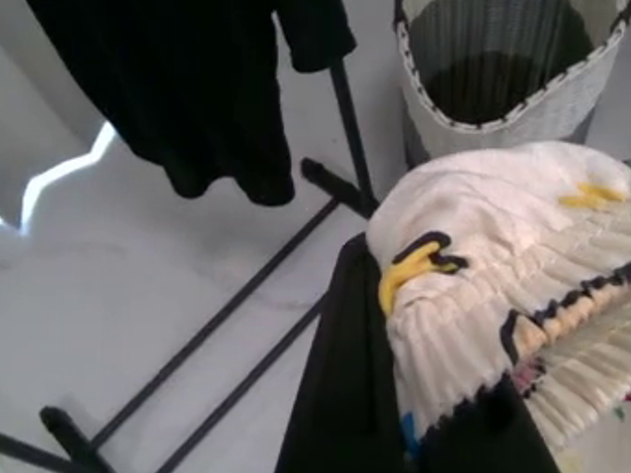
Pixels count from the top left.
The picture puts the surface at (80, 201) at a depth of 143 centimetres.
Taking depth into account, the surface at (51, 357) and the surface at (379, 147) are 82 centimetres apart.
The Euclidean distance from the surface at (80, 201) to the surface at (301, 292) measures 61 centimetres.
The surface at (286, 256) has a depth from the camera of 123 centimetres.
